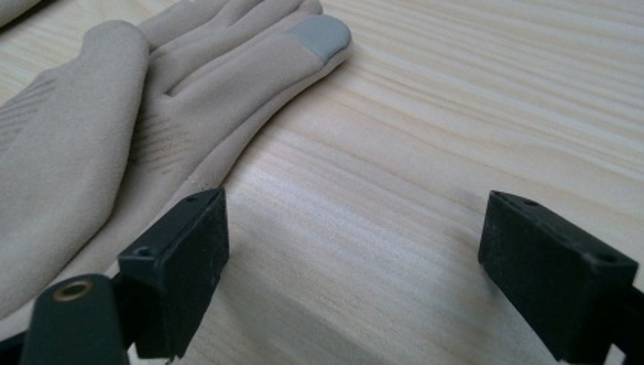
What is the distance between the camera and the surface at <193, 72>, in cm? Close to 13.0 centimeters.
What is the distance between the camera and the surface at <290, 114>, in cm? Close to 13.2 centimeters.
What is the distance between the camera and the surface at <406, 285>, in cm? Close to 9.9 centimeters.
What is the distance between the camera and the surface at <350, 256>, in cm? Close to 10.4 centimeters.
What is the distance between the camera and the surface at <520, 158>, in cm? Close to 12.0 centimeters.
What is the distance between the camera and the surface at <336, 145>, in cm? Close to 12.5 centimeters.
